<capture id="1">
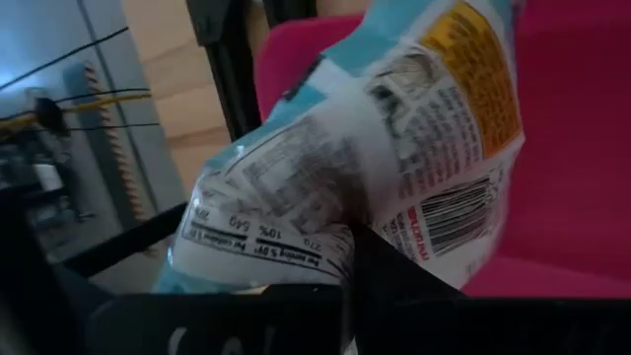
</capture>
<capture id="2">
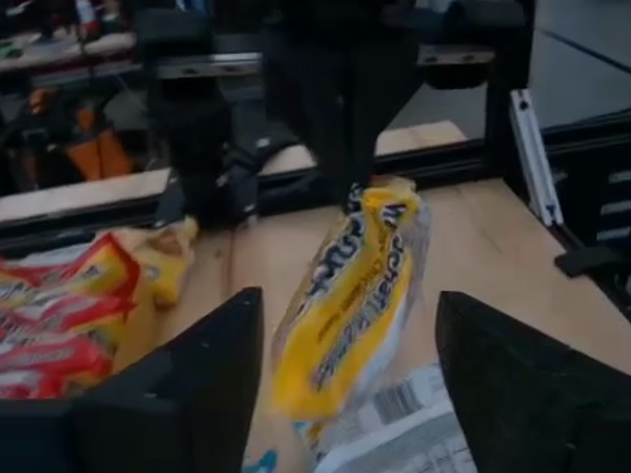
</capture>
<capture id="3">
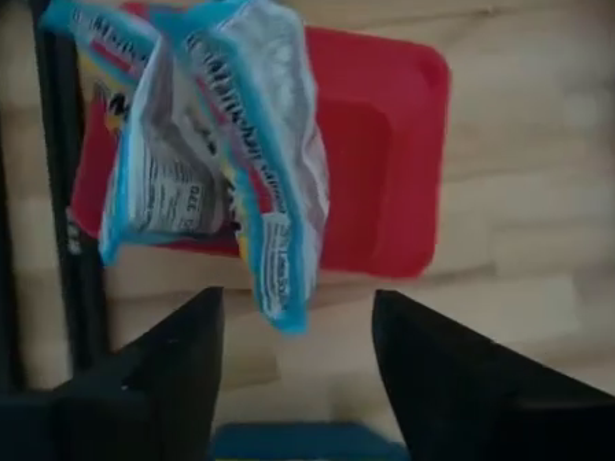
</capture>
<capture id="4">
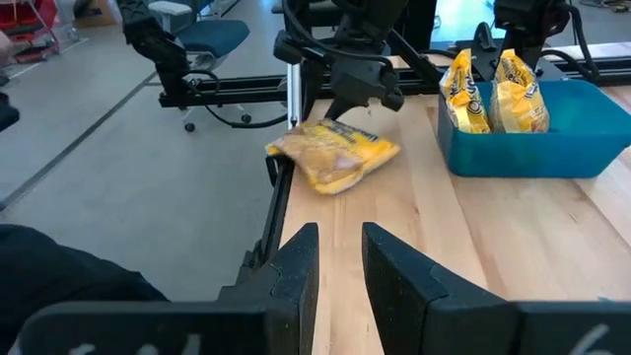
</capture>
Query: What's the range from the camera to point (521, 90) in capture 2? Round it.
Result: 53 cm
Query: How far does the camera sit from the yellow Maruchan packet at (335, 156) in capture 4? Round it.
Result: 40 cm
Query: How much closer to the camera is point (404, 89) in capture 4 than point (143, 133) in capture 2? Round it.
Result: 224 cm
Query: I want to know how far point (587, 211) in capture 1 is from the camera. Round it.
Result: 13 cm
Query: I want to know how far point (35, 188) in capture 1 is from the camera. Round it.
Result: 255 cm
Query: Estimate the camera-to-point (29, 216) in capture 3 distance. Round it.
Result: 26 cm
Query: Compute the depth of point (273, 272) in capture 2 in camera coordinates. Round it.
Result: 50 cm
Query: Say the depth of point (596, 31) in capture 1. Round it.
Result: 11 cm
